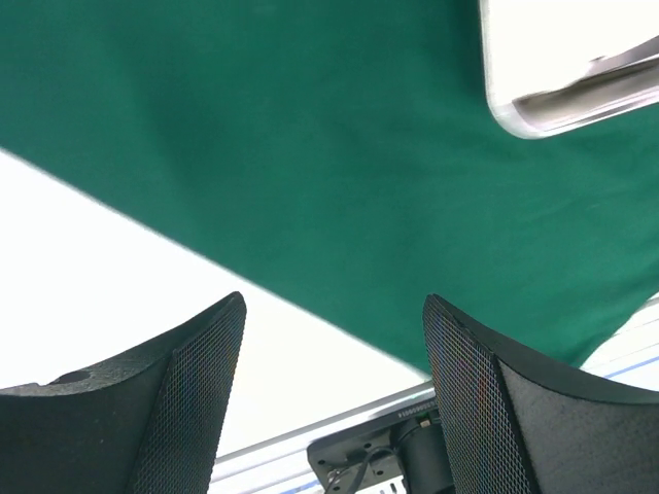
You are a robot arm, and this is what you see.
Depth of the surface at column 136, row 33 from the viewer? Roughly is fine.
0.18 m
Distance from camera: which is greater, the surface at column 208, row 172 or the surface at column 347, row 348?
the surface at column 347, row 348
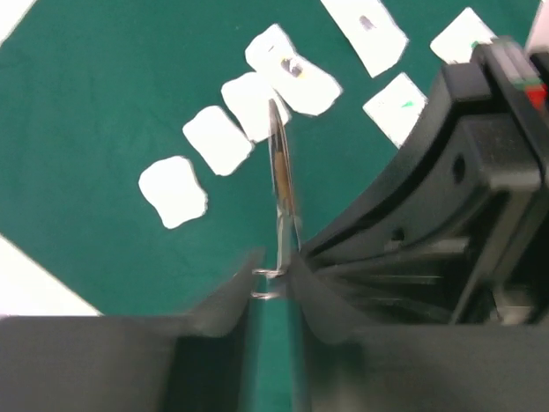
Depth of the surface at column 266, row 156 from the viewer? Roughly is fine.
0.39 m
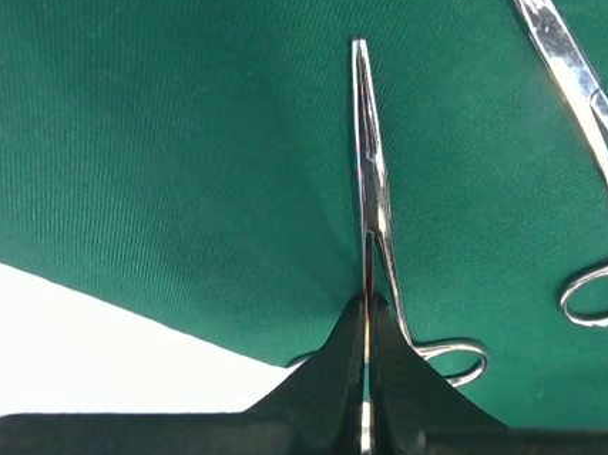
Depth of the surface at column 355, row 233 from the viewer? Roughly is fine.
0.12 m
